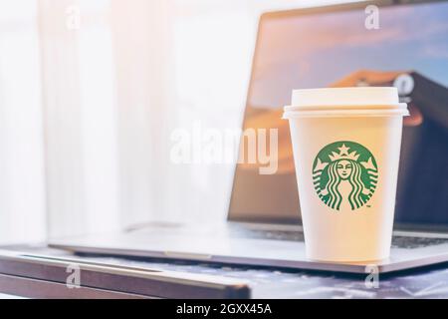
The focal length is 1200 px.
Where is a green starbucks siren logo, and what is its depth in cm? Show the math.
Location: (344, 174)
Edge pixels: (341, 141), (351, 209)
Apparent size = √((351 - 341)² + (209 - 141)²) = 69 px
Actual size ≈ 5.0 cm
Distance from the camera = focal length · actual size / apparent size = 1200 · 5.0 / 69 = 87.0 cm
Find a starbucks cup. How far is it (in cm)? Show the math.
Location: (347, 168)
Edge pixels: (345, 89), (349, 260)
Apparent size = √((349 - 345)² + (260 - 89)²) = 171 px
Actual size ≈ 12.4 cm
Distance from the camera = focal length · actual size / apparent size = 1200 · 12.4 / 171 = 87.0 cm
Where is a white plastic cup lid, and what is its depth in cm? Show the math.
Location: (346, 102)
Edge pixels: (285, 107), (404, 103)
Apparent size = √((404 - 285)² + (107 - 103)²) = 119 px
Actual size ≈ 8.7 cm
Distance from the camera = focal length · actual size / apparent size = 1200 · 8.7 / 119 = 87.7 cm
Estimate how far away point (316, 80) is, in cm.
118.4
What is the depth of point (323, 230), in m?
0.88
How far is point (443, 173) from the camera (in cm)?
106.6
